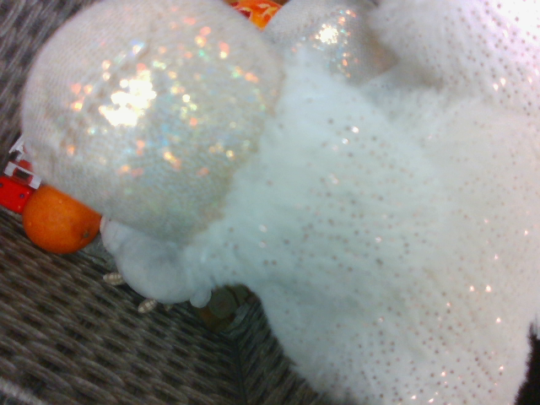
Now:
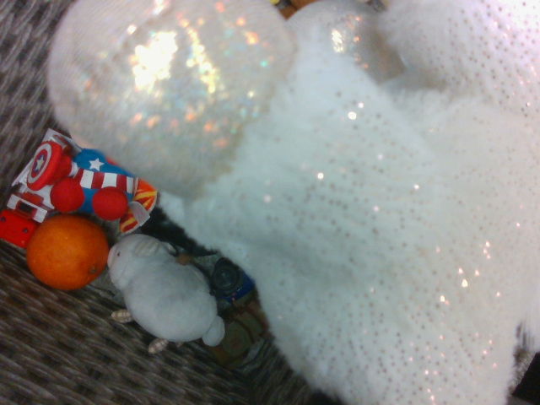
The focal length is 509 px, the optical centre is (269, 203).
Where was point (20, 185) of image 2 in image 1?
[17, 152]
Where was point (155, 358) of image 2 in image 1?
[144, 317]
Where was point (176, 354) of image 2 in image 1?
[165, 317]
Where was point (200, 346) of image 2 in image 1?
[188, 311]
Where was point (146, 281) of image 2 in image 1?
[136, 244]
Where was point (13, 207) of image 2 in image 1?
[10, 174]
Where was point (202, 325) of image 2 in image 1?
[189, 287]
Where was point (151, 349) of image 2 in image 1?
[141, 309]
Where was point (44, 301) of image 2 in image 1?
[39, 261]
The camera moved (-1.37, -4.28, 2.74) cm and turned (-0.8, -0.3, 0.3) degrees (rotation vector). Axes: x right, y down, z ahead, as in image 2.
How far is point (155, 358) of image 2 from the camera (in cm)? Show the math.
In image 1: (144, 317)
Lens distortion: small
Without the rotation = (144, 317) rotated by (0.8, 0.3, -0.3) degrees = (148, 310)
Parallax in y = 310 - 358 = -48 px
Pixels from centre = 310 - 203 = 107 px
Depth = (focal length * move down - pixels from centre * move ahead) / parallax = (509 * (-4.28) - 107 * 2.74) / (-48) = (-2178.52 - 293.18) / (-48) = -2471.7 / (-48) = 51.5 cm
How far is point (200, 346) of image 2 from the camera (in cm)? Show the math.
In image 1: (188, 311)
Lens distortion: small
Without the rotation = (188, 311) rotated by (0.8, 0.3, -0.3) degrees = (192, 304)
Parallax in y = 304 - 346 = -42 px
Pixels from centre = 304 - 203 = 101 px
Depth = (focal length * move down - pixels from centre * move ahead) / parallax = (509 * (-4.28) - 101 * 2.74) / (-42) = (-2178.52 - 276.74) / (-42) = -2455.26 / (-42) = 58.5 cm
